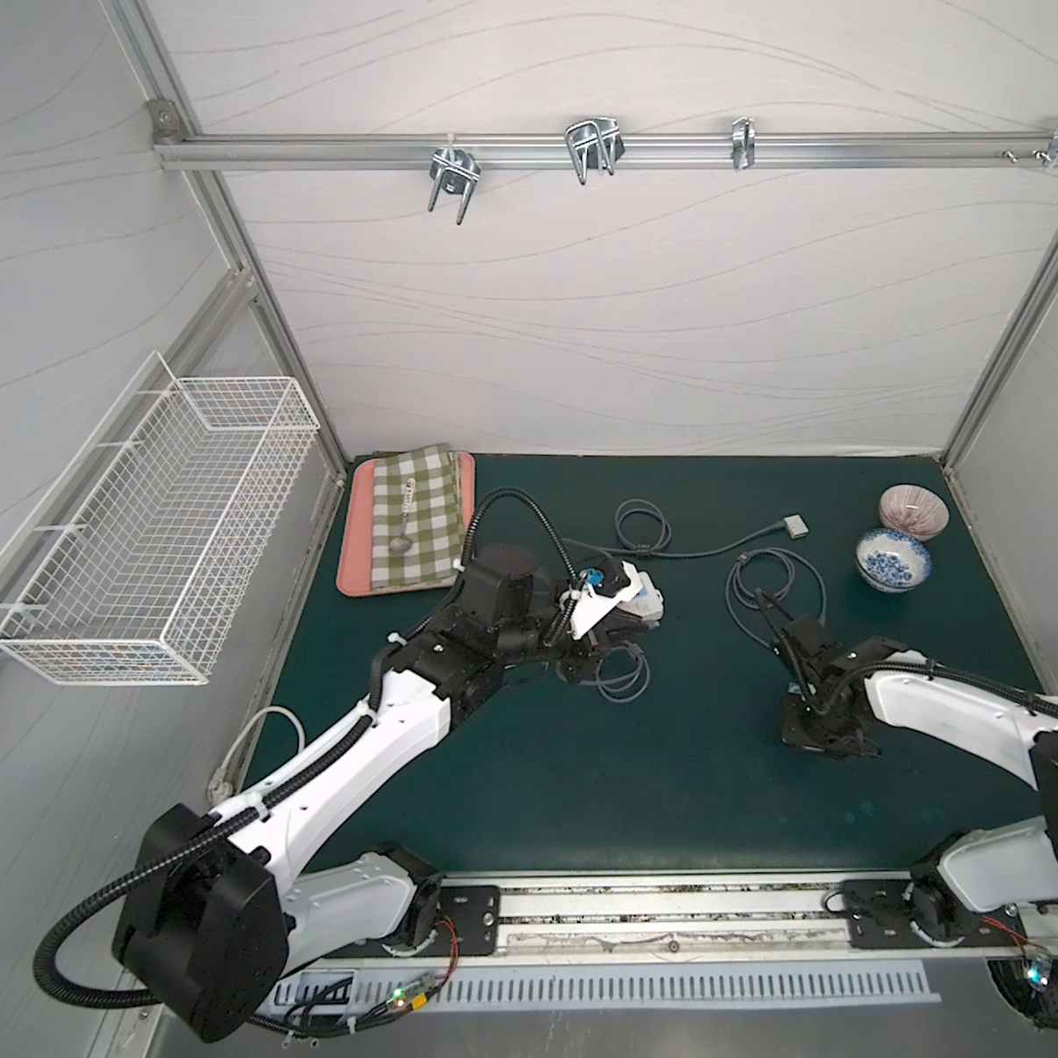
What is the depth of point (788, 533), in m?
1.130
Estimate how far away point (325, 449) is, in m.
1.209
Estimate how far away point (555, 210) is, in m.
0.902
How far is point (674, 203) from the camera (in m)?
0.894
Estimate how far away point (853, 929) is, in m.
0.745
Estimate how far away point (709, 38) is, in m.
0.755
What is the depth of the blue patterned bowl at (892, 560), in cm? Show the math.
Physical size ~ 11.6 cm
Endpoints: (866, 533), (919, 586)
Apparent size = sqrt((919 - 866)**2 + (586 - 533)**2) = 75 px
Focal length ~ 650 px
Depth = focal length * physical size / apparent size = 650 * 11.6 / 75 = 100.5 cm
